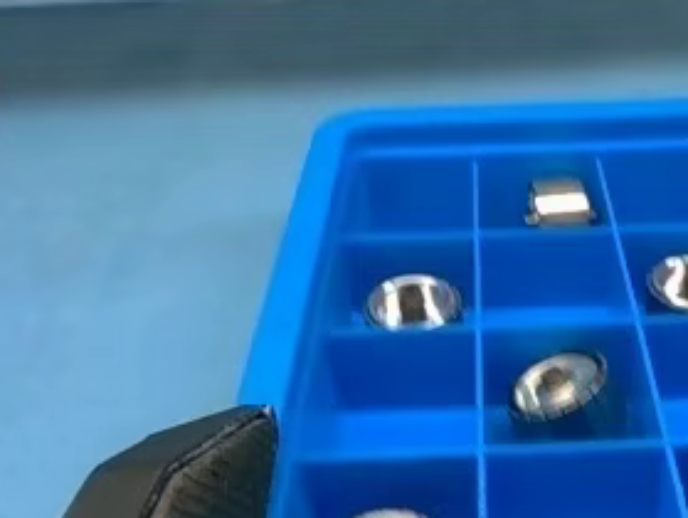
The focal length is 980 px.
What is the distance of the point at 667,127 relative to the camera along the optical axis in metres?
0.374

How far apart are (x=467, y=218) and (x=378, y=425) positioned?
108mm

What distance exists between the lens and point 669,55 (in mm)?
551

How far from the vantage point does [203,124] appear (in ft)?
1.754

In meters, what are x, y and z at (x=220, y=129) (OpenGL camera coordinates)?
(-0.062, 0.067, -0.527)

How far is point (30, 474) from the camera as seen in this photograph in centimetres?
32.9

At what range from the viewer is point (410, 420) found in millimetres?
313

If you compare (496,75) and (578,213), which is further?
(496,75)

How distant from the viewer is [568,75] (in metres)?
0.544

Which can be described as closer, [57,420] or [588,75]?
[57,420]

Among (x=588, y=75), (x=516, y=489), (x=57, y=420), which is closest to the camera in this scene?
(x=516, y=489)

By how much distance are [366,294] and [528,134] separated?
0.095 metres

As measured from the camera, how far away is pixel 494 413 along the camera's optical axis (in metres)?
0.300

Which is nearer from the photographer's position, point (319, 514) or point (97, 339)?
point (319, 514)

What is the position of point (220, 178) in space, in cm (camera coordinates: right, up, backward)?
(-5.7, 3.8, -48.3)

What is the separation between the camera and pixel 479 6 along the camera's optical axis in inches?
25.00

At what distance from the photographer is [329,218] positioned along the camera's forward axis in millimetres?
336

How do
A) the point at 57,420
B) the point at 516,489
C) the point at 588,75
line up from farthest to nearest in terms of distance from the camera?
the point at 588,75 > the point at 57,420 > the point at 516,489

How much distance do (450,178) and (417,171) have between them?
13mm

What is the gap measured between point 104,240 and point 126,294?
0.151 ft

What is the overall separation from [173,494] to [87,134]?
0.478 meters

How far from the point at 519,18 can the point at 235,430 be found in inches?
21.98

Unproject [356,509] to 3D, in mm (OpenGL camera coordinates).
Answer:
(4, -68, -263)
